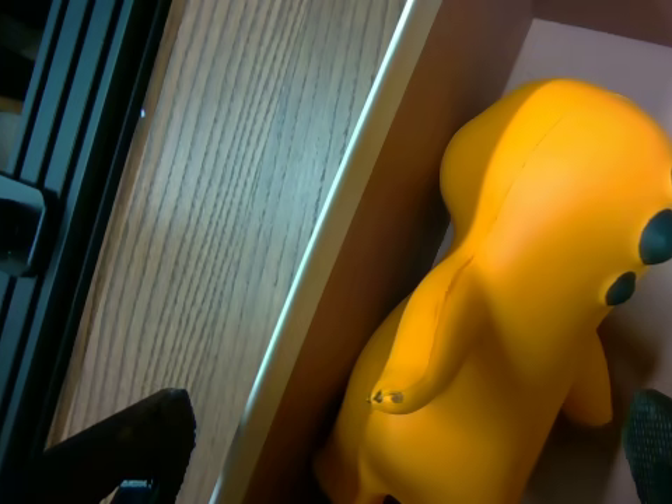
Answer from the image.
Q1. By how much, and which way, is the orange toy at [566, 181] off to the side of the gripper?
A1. right by 0.038 m

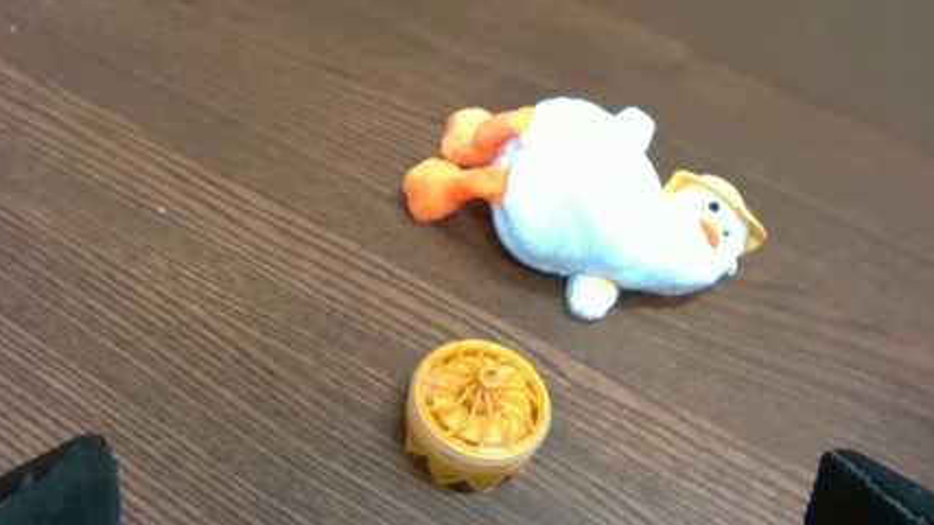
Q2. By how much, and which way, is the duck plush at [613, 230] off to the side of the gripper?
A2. right by 0.063 m

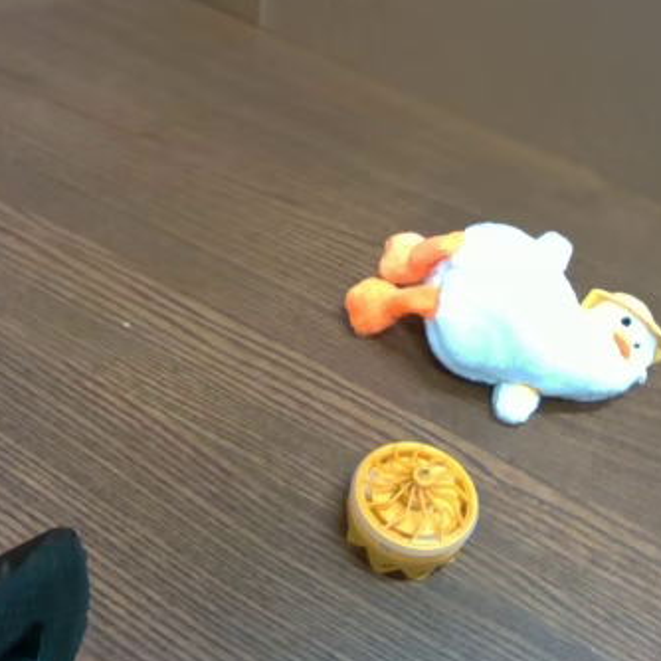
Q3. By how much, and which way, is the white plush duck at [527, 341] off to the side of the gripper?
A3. right by 0.059 m

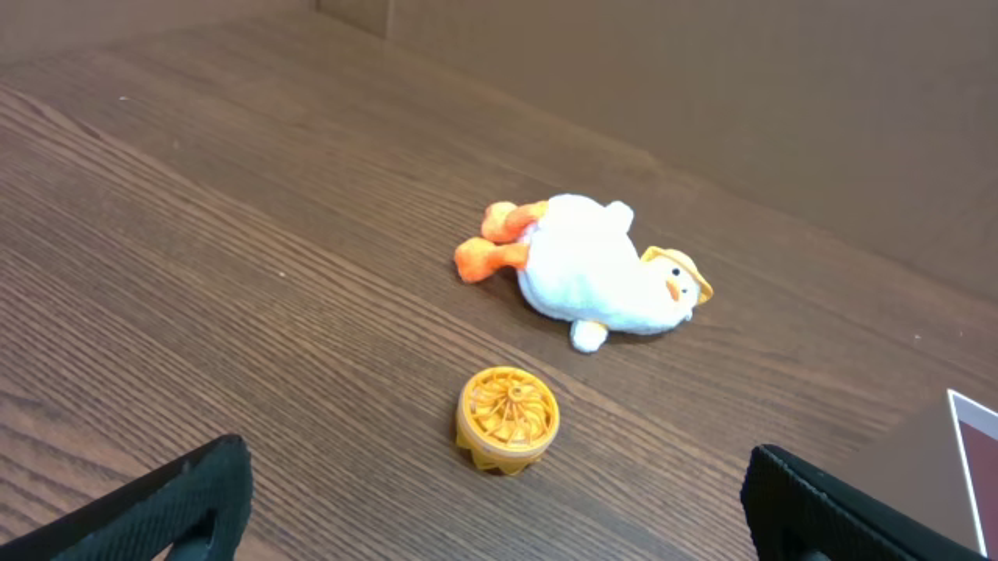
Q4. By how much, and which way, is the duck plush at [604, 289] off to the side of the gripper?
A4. right by 0.063 m

